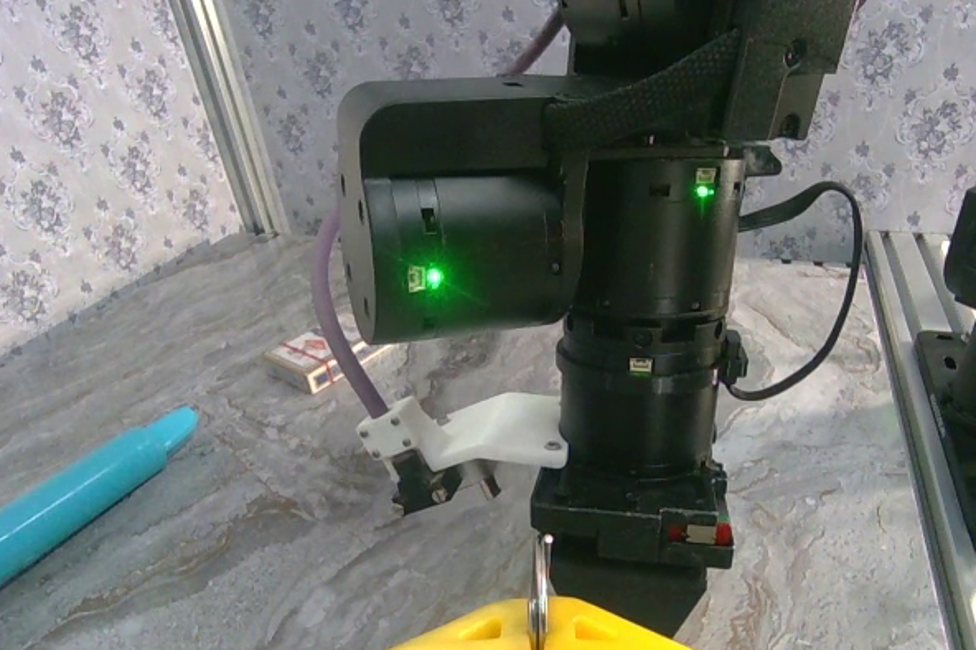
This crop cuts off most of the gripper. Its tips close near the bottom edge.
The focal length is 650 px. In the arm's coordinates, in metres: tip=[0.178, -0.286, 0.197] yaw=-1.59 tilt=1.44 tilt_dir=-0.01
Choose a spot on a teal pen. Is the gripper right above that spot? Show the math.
Teal pen: pixel (38, 522)
Going straight down, the gripper lands: below the image
Error right in the image ≈ -0.284 m
Error up in the image ≈ 0.195 m
Image right, in the arm's axes = (cos(yaw), sin(yaw)) = (cos(-1.59), sin(-1.59)) = (-0.019, -1.000)
Image up, in the arm's axes = (-sin(yaw), cos(yaw)) = (1.000, -0.019)
Move = error right × image right + error up × image up = -0.284 × (-0.019, -1.000) + 0.195 × (1.000, -0.019) = (0.200, 0.280) m
Goal = tip + move = (0.178, -0.286) + (0.200, 0.280) = (0.378, -0.006) m
Distance to move = √(0.200² + 0.280²) = 0.344 m
Lined up (within 0.02 m)? 0.344 ≥ 0.02, so no
